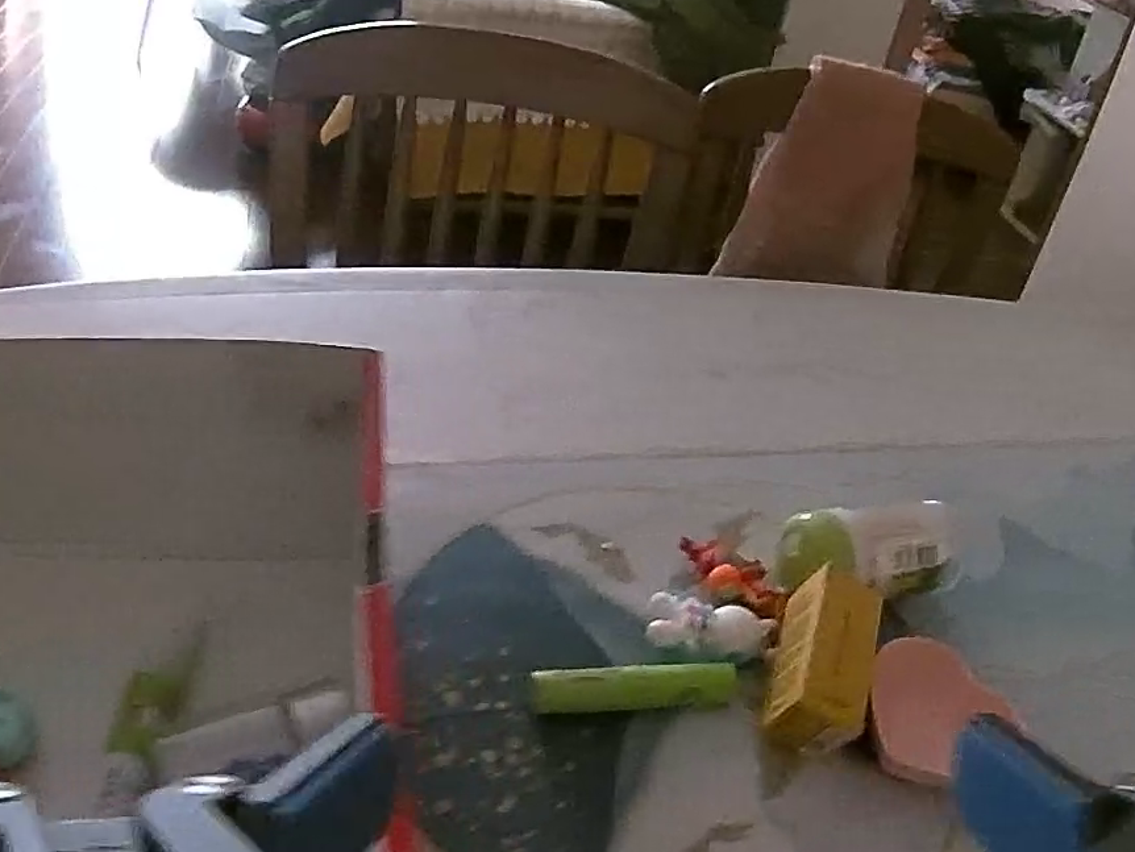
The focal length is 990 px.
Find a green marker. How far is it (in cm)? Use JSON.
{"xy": [633, 689], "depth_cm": 37.4}
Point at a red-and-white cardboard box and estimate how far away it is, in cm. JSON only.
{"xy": [32, 432], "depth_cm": 32.0}
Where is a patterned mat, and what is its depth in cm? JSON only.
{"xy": [506, 735], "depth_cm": 36.0}
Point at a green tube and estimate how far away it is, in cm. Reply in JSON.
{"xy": [144, 722], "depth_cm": 30.3}
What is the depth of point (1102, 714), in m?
0.437
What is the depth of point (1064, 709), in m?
0.434
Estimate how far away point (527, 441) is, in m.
0.493
